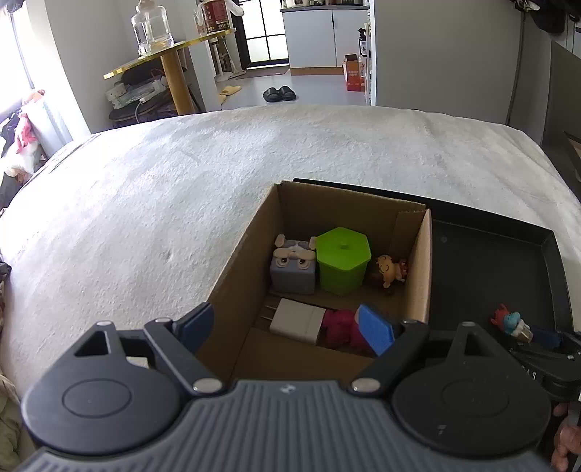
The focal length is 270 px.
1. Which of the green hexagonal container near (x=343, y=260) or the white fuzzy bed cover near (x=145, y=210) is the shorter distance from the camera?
green hexagonal container
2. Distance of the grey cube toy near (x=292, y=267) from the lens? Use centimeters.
25.8
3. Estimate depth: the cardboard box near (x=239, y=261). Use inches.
8.6
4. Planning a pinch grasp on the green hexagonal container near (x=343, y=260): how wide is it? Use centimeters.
5.0
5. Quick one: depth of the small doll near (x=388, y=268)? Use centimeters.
25.5
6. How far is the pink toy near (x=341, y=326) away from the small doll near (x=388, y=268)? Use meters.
0.075
